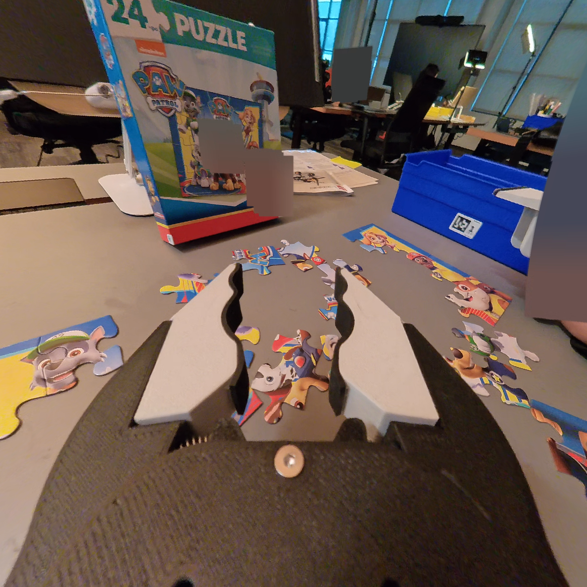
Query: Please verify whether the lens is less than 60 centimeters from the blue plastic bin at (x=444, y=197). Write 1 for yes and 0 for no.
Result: 1
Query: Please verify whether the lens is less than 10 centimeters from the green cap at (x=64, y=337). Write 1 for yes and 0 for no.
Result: 0
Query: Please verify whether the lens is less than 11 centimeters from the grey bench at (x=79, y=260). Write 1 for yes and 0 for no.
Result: 0
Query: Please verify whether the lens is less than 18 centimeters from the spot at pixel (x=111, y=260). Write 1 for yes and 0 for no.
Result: 0
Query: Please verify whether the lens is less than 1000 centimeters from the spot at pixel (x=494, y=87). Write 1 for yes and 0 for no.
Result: 1
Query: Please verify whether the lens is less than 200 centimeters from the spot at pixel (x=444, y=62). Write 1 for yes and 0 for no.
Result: 0
